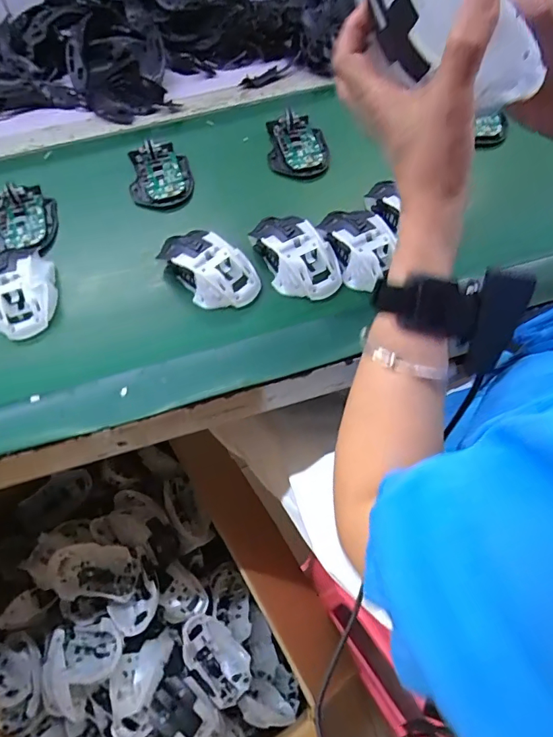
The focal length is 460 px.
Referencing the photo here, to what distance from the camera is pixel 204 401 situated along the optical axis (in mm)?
391

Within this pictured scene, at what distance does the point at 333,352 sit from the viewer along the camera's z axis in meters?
0.40

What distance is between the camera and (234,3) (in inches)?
27.90

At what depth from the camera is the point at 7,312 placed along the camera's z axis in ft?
1.42

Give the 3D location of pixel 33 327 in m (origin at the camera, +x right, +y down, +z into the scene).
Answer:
(-0.230, -0.039, 0.433)

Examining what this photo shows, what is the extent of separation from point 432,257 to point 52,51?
2.325 feet

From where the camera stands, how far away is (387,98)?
0.27 m

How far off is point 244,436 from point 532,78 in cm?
43.3

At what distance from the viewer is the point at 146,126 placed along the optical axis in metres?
0.61

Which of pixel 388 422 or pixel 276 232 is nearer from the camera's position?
pixel 388 422

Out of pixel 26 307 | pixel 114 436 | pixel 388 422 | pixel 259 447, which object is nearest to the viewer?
pixel 388 422

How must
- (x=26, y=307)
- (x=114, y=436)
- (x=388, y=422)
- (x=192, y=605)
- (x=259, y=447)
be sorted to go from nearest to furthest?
(x=388, y=422) → (x=114, y=436) → (x=26, y=307) → (x=259, y=447) → (x=192, y=605)

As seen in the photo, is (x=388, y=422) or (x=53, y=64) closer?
(x=388, y=422)

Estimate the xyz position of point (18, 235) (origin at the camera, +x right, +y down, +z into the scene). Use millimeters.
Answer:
(-287, -148, 507)

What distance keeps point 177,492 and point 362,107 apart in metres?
0.64

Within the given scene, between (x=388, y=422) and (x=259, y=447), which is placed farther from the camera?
(x=259, y=447)

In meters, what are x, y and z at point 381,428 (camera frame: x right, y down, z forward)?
(0.065, 0.037, 0.281)

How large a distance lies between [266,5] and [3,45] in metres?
0.40

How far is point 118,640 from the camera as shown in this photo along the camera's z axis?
57.2 centimetres

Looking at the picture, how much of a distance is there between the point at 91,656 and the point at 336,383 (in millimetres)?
483

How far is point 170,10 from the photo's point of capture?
686 mm

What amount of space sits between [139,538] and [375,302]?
1.689ft

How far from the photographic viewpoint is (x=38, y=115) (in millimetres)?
654
